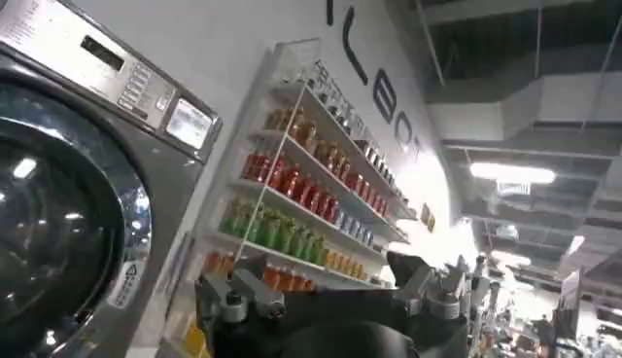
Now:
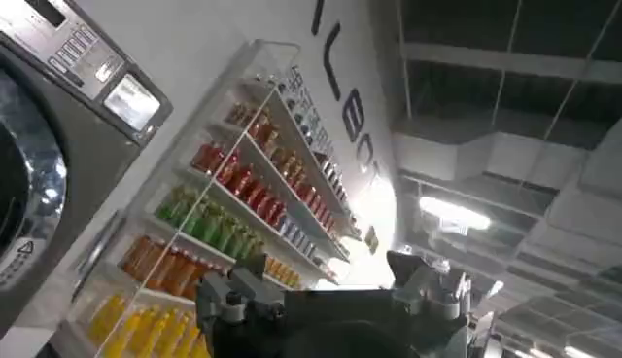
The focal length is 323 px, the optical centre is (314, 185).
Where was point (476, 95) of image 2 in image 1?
[511, 44]
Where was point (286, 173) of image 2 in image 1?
[331, 167]
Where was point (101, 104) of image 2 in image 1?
[164, 131]
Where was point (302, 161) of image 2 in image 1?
[344, 152]
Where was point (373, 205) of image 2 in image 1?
[423, 182]
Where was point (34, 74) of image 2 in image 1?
[110, 116]
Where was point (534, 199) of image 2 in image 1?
[602, 140]
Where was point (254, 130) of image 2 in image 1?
[293, 131]
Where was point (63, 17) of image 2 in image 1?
[122, 61]
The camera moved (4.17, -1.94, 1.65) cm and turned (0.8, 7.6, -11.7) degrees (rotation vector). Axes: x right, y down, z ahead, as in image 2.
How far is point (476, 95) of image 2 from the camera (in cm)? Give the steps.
Same point in image 1: (511, 44)
Lens distortion: small
Corrected for the turn = (511, 44) rotated by (-0.8, -7.6, 11.7) degrees = (477, 95)
Parallax in x = 477 - 476 = 1 px, too small to triangulate
Depth: about 466.6 cm
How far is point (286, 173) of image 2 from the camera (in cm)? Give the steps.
Same point in image 1: (331, 167)
Lens distortion: small
Corrected for the turn = (331, 167) rotated by (-0.8, -7.6, 11.7) degrees = (291, 171)
Parallax in x = 291 - 286 = 5 px, too small to triangulate
Depth: about 243.4 cm
